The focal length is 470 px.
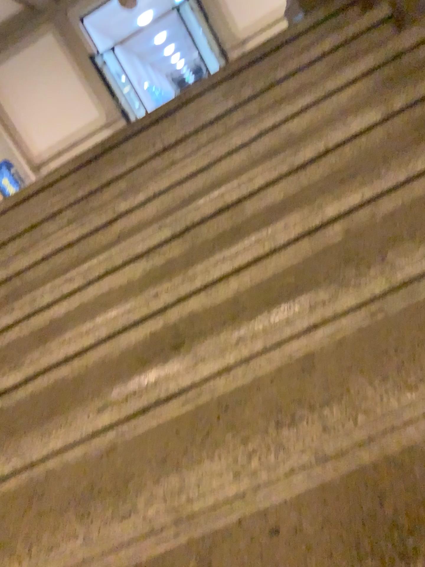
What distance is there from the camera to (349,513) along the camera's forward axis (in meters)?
1.03

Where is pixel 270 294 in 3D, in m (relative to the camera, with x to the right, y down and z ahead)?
(0.19, 0.06, 1.53)

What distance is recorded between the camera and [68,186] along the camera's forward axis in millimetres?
2721

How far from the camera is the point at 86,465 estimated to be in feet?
4.82

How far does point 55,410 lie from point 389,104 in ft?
5.42

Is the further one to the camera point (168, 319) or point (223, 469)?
point (168, 319)

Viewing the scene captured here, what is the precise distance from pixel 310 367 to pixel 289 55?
1782 millimetres

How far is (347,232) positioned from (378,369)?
0.56 m

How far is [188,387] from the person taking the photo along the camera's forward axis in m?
1.53

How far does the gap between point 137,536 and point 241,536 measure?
12.6 inches

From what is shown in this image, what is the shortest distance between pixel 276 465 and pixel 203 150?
5.01 ft

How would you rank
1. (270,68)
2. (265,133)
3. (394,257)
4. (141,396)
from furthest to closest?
(270,68)
(265,133)
(141,396)
(394,257)

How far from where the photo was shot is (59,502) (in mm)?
1371

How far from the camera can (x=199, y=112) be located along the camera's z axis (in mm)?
2525

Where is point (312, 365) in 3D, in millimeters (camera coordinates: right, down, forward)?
(284, 247, 1329)

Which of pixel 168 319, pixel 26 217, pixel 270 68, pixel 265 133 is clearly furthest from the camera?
pixel 26 217

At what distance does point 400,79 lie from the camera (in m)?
1.89

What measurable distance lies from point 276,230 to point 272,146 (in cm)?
47

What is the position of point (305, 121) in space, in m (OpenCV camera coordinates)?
(0.41, -0.68, 2.05)

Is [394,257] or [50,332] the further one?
[50,332]

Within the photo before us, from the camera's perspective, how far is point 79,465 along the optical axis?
1.49 m

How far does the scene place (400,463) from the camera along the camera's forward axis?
108 centimetres

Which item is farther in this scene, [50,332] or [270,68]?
[270,68]
